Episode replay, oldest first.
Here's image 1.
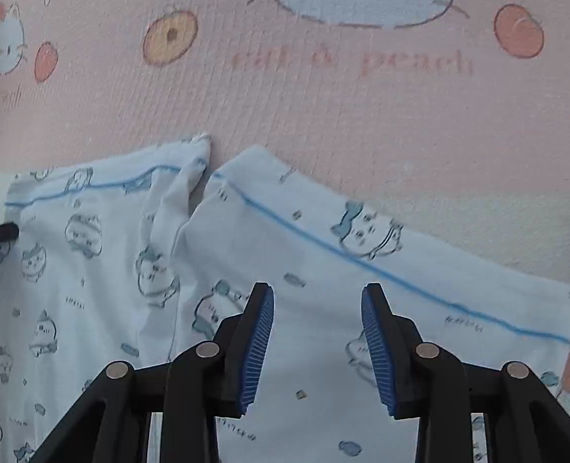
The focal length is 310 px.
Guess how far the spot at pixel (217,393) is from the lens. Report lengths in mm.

approx. 70mm

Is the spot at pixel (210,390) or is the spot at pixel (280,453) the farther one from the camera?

the spot at pixel (280,453)

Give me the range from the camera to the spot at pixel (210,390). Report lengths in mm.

approx. 71mm

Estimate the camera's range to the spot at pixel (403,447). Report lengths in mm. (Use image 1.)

approx. 158mm

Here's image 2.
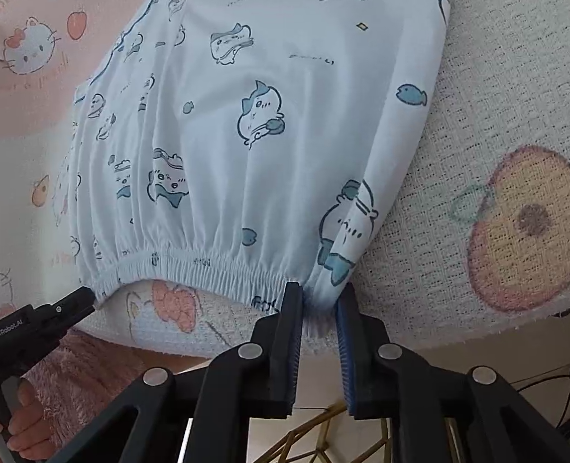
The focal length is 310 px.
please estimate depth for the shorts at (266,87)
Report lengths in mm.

approx. 163mm

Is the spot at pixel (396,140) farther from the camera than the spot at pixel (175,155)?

no

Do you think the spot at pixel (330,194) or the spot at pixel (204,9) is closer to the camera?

the spot at pixel (330,194)

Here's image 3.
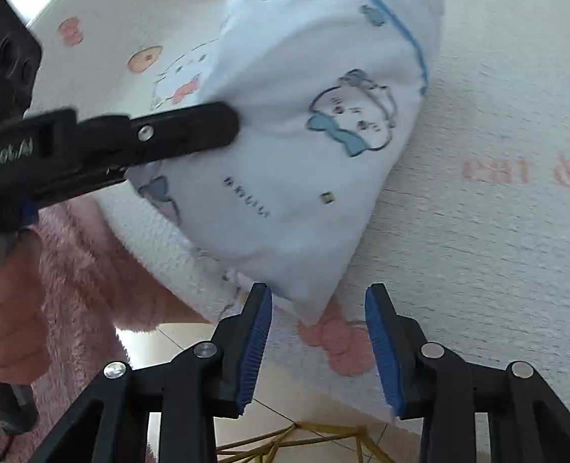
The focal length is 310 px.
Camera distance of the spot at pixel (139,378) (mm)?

approx. 74mm

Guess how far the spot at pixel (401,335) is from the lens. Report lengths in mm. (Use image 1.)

approx. 87mm

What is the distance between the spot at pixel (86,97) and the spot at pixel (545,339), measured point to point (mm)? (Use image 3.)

approx. 637mm

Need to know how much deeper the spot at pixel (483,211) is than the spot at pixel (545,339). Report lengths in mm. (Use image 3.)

approx. 41mm

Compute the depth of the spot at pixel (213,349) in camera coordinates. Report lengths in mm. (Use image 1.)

approx. 83mm

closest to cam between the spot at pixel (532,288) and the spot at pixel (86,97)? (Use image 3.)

the spot at pixel (532,288)

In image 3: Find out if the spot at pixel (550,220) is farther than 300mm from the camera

no

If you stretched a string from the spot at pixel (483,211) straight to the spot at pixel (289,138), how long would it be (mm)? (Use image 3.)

approx. 117mm

